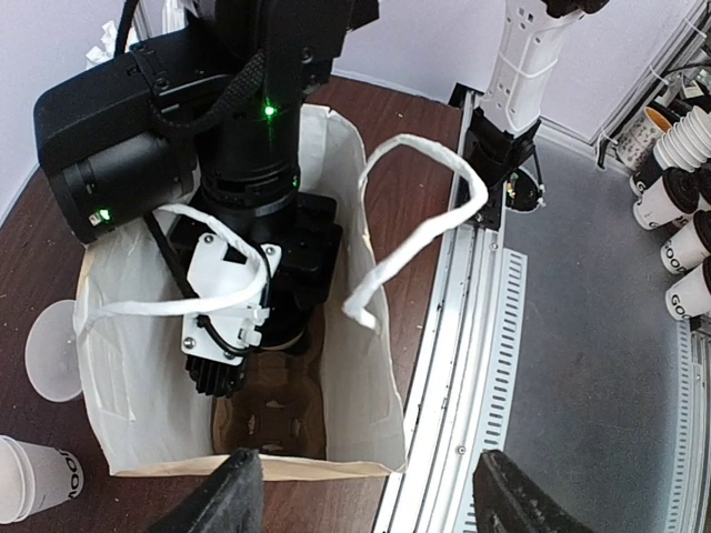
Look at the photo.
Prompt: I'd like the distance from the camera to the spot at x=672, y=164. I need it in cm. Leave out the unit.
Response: 48.5

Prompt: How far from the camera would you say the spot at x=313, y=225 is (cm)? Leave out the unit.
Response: 24.1

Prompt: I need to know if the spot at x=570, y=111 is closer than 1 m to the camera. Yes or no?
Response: Yes.

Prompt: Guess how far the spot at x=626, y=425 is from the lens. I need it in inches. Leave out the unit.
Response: 16.3

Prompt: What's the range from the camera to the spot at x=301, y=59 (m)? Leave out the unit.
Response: 0.120

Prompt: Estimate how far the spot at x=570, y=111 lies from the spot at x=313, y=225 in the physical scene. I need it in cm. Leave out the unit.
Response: 62.6

